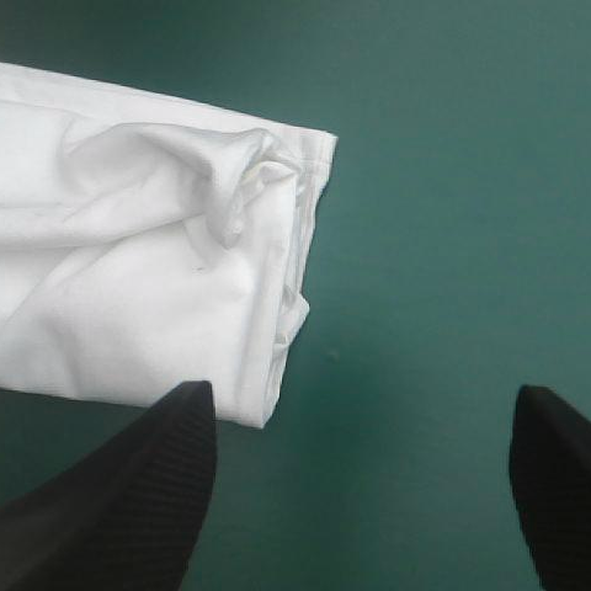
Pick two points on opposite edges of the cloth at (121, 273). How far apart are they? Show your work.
Physical size ≈ 14.9 cm
Edges: (100, 401), (151, 93)
Size in the image = √((151 − 100)² + (401 − 93)²) = 312 px
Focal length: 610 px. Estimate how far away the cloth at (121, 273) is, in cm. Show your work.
Distance from the camera = focal length × physical size ÷ size in the image = 610 × 14.9 ÷ 312 = 29.1 cm
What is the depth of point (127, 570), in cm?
8.1
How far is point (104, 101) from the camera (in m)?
0.302
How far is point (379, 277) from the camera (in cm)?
30.0
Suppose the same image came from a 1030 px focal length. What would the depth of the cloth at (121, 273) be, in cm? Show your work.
Distance from the camera = focal length × physical size ÷ size in the image = 1030 × 14.9 ÷ 312 = 49.2 cm
